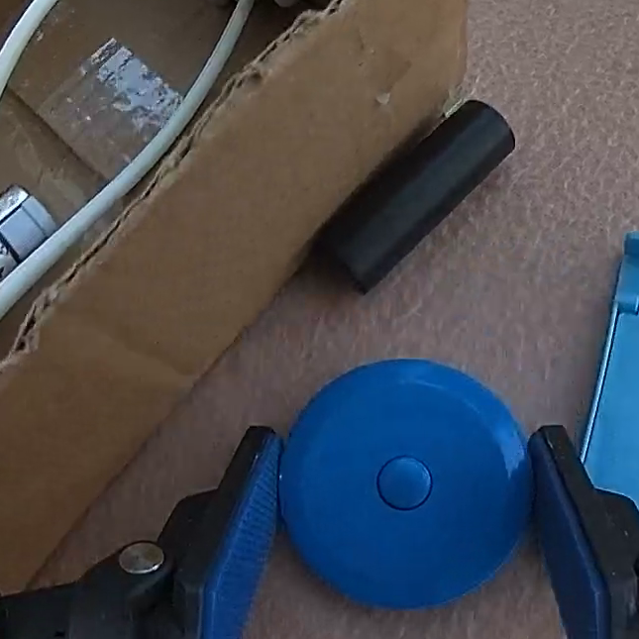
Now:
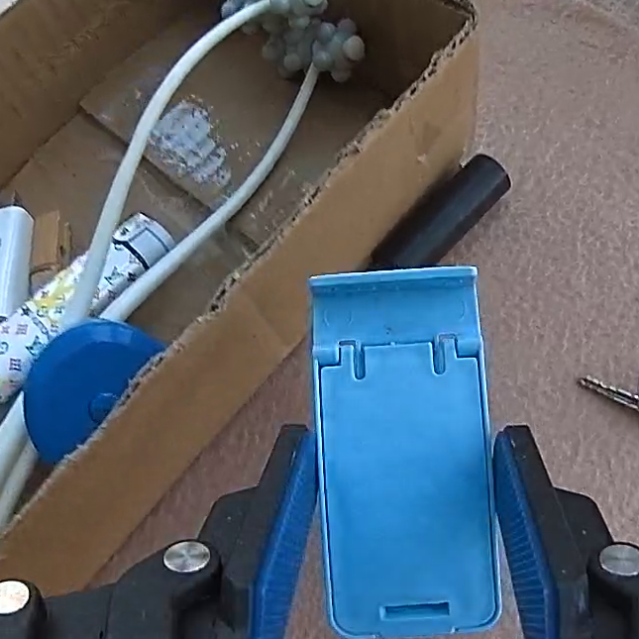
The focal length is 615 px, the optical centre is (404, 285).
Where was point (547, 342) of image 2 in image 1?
[563, 370]
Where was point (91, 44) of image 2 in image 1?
out of view
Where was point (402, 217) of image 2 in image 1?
[357, 189]
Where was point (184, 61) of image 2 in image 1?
out of view
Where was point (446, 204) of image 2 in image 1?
[421, 170]
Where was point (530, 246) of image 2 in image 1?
[541, 230]
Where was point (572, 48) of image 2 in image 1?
out of view
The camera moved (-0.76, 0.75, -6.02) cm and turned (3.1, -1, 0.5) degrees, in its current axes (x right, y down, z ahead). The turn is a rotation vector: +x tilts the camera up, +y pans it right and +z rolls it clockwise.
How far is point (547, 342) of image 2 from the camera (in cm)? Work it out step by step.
In image 1: (563, 370)
Lens distortion: small
Corrected for the turn = (563, 370) rotated by (-3.1, 1, -0.5) degrees = (577, 403)
Disparity in y = 403 - 342 = 61 px
Pixels from centre = 403 - 285 = 118 px
Depth = (focal length * move down - pixels from centre * move ahead) / disparity = (615 * 0.75 - 118 * (-6.02)) / 61 = (461.25 - (-710.36)) / 61 = 1171.61 / 61 = 19.2 cm
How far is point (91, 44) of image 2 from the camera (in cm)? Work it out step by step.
In image 1: out of view, so can't triangulate
Depth by eye: about 22.9 cm
